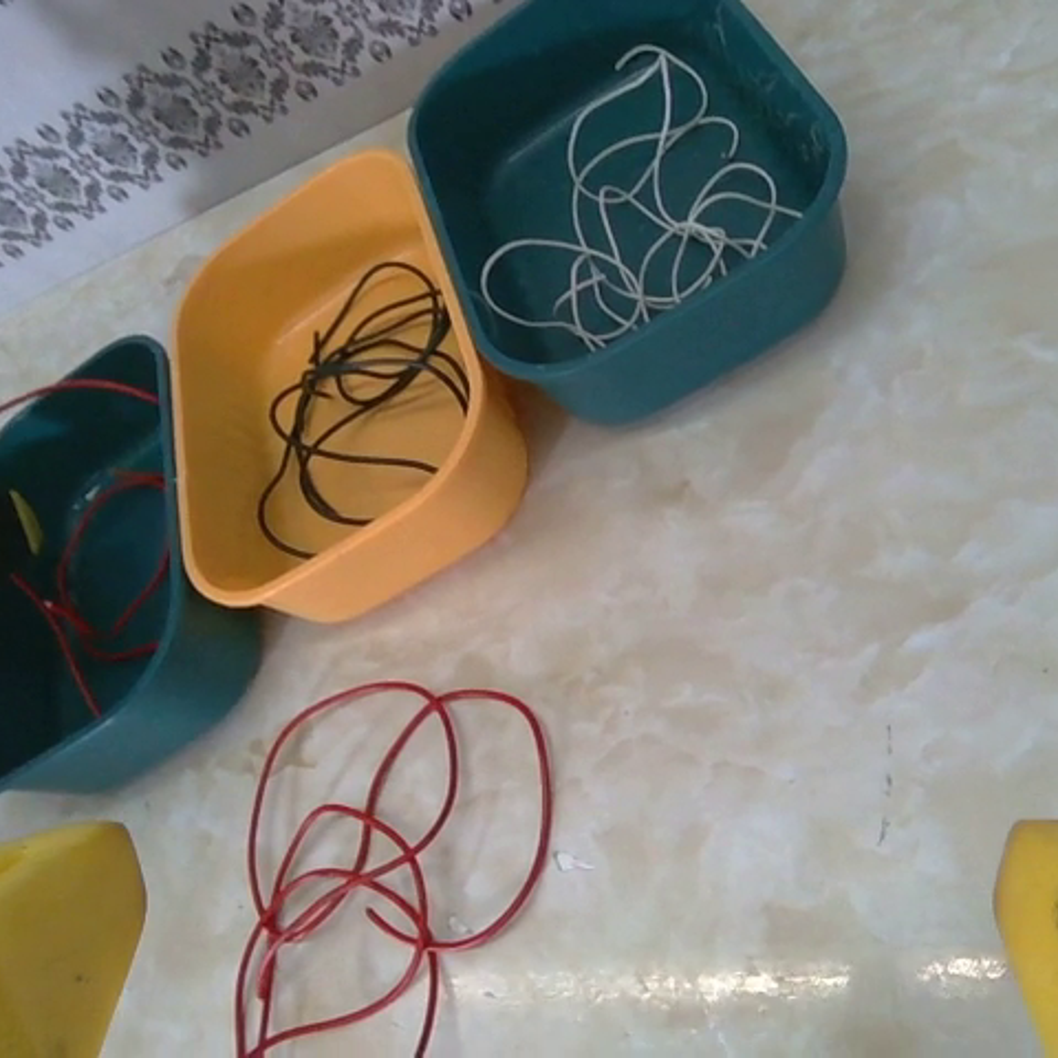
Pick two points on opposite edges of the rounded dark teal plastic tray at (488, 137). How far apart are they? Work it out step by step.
Physical span ≈ 16.4 cm
Edges: (457, 283), (810, 84)
Span in the image = √((810 − 457)² + (283 − 84)²) = 405 px
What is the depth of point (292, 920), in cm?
36.6
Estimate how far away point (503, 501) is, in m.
0.382
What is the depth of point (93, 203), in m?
0.646
